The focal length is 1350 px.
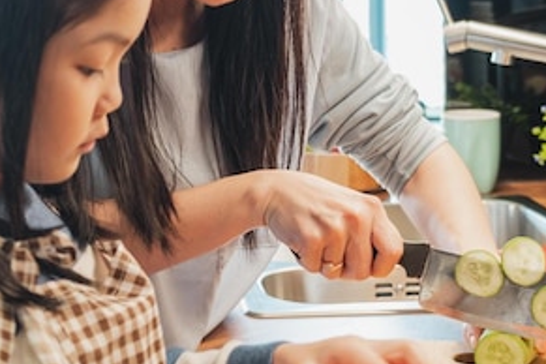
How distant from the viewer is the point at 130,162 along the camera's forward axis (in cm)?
150

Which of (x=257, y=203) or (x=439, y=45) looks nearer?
(x=257, y=203)

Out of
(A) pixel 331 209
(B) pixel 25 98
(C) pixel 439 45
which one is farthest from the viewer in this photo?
(C) pixel 439 45

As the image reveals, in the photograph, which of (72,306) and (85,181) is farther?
(85,181)

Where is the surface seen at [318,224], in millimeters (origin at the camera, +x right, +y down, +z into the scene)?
(46, 43, 1385)

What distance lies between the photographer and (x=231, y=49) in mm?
1663

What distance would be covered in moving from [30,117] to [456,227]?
3.11 feet

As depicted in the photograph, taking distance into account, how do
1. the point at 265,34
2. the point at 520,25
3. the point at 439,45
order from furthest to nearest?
the point at 439,45 → the point at 520,25 → the point at 265,34

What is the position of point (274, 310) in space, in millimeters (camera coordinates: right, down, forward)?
(3, 190, 1986)

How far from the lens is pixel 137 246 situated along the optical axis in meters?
1.52

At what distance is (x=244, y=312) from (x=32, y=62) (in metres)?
1.08

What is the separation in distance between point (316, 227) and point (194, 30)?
0.43 metres

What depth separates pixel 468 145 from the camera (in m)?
2.93

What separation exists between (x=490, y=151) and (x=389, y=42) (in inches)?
59.4

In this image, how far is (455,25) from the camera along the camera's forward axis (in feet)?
6.71

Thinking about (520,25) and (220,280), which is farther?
(520,25)

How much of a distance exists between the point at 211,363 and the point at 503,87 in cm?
183

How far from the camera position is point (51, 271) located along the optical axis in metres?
1.05

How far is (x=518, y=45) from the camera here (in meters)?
2.00

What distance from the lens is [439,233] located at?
1813 mm

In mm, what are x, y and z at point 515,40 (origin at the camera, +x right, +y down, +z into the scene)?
(362, -212, 2002)

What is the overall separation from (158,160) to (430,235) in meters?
0.45

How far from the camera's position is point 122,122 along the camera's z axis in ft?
4.98
